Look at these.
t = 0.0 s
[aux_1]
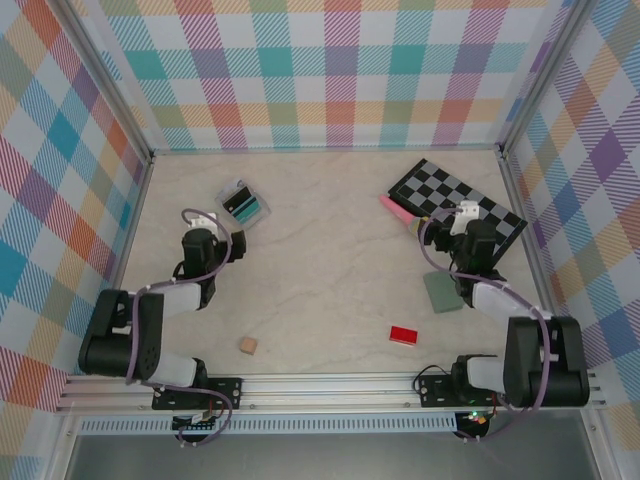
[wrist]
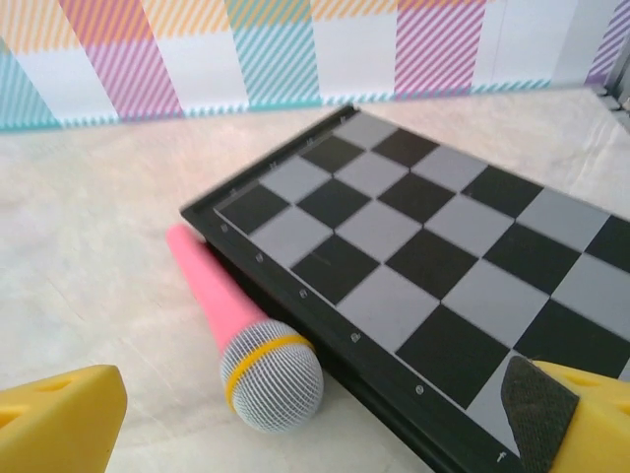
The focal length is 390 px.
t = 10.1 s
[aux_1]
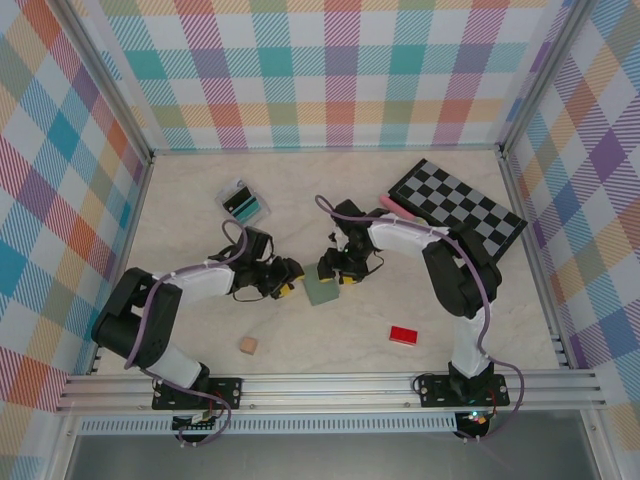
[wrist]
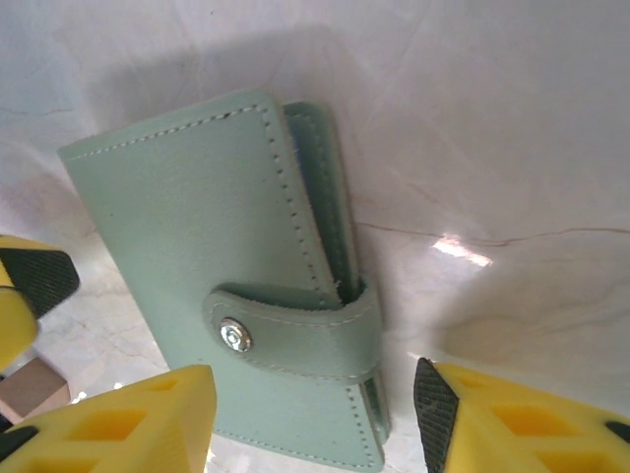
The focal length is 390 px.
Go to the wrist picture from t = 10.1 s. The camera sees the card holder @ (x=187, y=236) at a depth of 9.1cm.
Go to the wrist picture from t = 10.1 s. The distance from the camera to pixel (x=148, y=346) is 17.2cm.
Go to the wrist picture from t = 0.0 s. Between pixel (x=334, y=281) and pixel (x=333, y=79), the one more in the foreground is pixel (x=334, y=281).
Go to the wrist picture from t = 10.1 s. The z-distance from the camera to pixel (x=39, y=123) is 13.0cm.
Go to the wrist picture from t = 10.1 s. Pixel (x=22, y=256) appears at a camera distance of 13.0cm.
